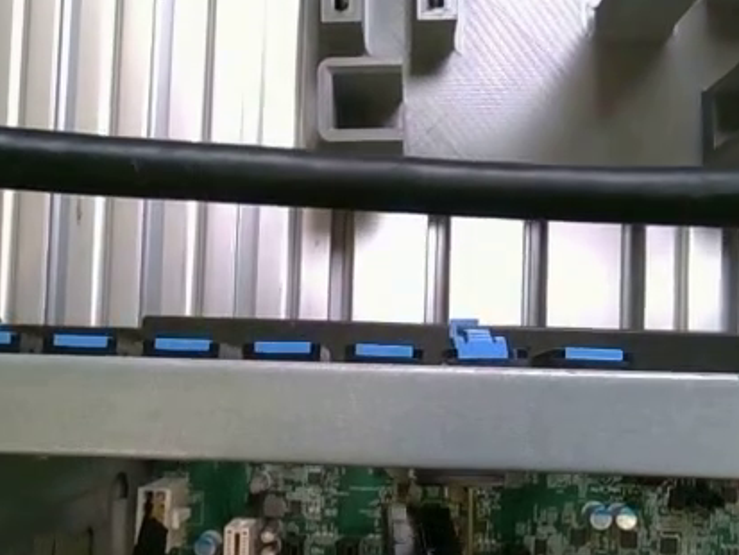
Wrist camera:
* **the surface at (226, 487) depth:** 0.263m
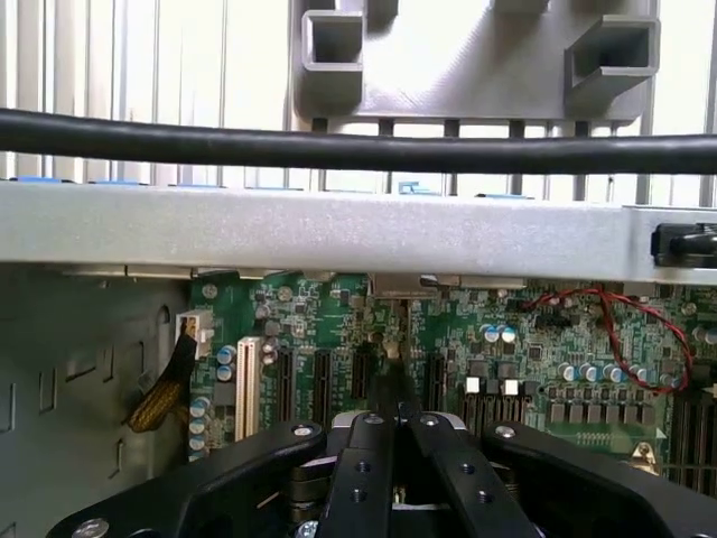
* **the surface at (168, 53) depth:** 0.261m
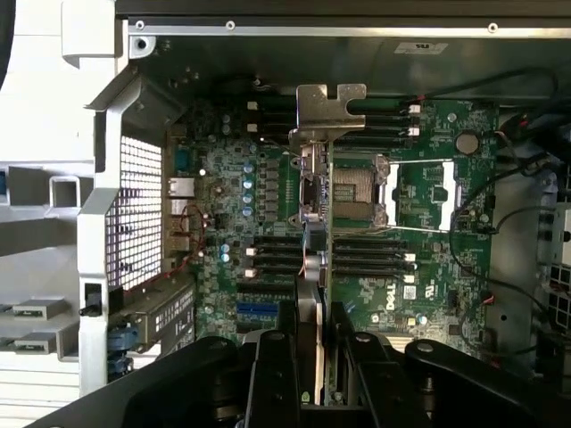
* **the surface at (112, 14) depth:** 0.188m
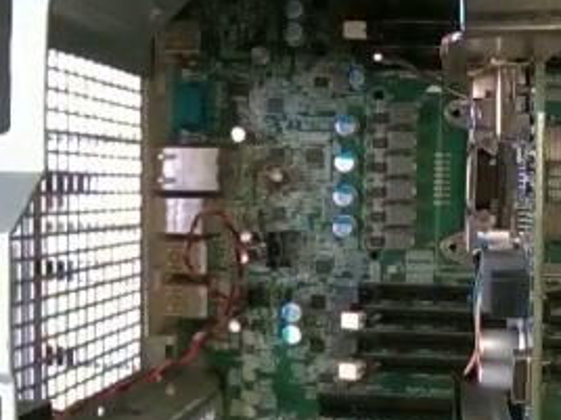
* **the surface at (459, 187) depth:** 0.331m
